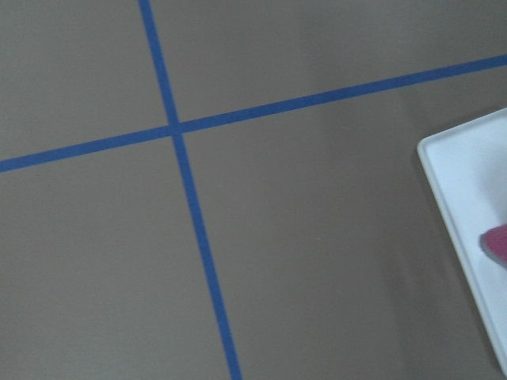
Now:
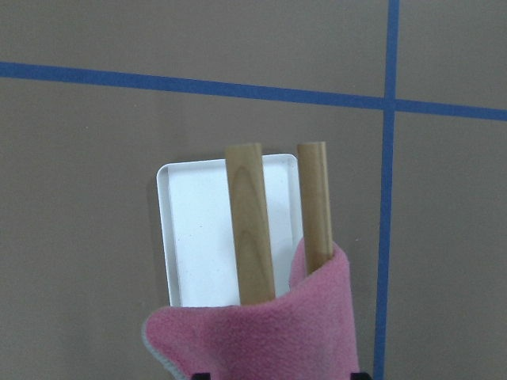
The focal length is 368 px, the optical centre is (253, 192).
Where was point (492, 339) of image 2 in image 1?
out of view
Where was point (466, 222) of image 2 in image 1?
out of view
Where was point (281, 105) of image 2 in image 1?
out of view
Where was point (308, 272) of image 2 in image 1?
out of view
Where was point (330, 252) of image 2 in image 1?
out of view
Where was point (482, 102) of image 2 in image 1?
out of view
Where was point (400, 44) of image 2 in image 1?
out of view
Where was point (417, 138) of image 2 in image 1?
out of view
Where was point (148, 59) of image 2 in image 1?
[440, 55]
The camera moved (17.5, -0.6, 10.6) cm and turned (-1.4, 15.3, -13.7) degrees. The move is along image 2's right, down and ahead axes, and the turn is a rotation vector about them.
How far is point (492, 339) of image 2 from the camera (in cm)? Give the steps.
Match in image 1: out of view, so can't triangulate
Estimated depth: about 33.8 cm
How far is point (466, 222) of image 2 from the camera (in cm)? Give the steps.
Match in image 1: out of view, so can't triangulate
Estimated depth: about 32.6 cm
